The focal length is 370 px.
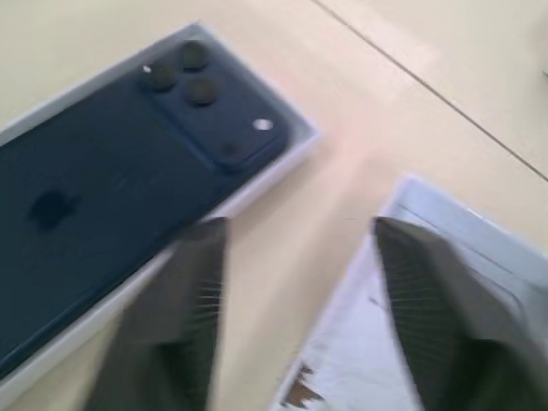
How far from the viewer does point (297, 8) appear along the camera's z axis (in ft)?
0.788

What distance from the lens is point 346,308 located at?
0.162 m

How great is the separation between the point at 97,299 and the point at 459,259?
0.414 ft

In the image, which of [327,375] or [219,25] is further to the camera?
[219,25]

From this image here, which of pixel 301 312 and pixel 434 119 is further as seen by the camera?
pixel 434 119

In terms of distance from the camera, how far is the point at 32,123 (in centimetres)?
16.3

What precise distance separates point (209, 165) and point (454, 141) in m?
0.143

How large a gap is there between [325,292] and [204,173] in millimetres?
76

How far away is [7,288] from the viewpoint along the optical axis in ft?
0.437

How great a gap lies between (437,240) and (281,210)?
0.107m

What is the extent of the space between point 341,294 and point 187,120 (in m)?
0.105

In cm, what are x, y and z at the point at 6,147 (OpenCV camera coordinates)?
(-11.6, -2.5, 15.6)

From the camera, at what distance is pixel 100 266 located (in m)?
0.141

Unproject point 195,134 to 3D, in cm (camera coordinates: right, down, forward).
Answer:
(-3.5, -3.2, 16.7)

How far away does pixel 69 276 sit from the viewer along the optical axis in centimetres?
13.8

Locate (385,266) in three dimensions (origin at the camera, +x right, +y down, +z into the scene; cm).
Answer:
(2.8, 1.6, 9.4)

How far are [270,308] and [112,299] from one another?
0.213 feet

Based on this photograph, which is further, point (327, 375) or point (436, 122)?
point (436, 122)

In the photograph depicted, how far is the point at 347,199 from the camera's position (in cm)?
18.9

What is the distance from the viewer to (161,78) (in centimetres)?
17.5

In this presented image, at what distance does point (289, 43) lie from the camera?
0.227 m
